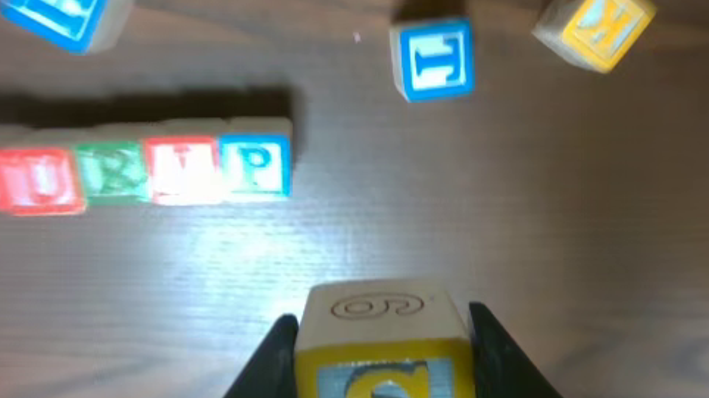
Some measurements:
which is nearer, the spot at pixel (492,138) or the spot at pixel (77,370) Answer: the spot at pixel (492,138)
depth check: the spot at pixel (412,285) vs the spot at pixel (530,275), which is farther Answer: the spot at pixel (530,275)
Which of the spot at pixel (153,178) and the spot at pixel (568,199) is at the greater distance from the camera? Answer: the spot at pixel (568,199)
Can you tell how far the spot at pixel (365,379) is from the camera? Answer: roughly 8.1 cm
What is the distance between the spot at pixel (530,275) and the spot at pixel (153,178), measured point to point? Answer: roughly 21.2 cm
